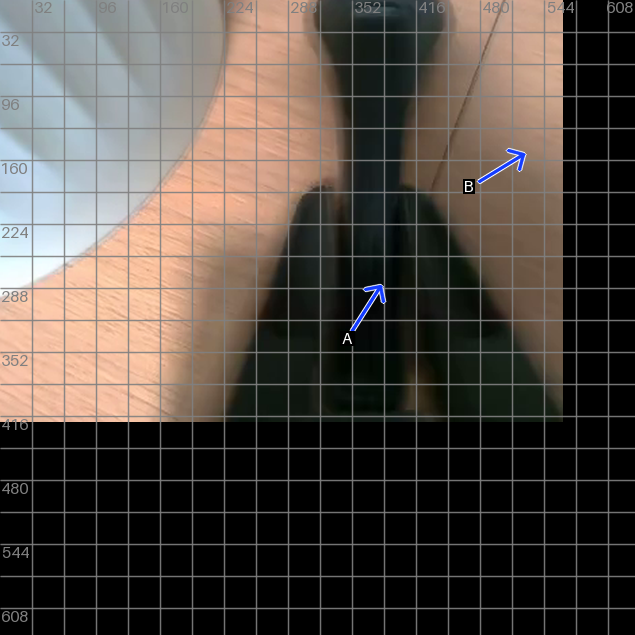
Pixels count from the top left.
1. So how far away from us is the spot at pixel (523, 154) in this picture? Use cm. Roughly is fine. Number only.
13
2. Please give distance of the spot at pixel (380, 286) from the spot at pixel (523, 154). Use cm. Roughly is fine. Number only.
7
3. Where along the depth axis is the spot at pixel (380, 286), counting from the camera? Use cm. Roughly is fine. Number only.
11
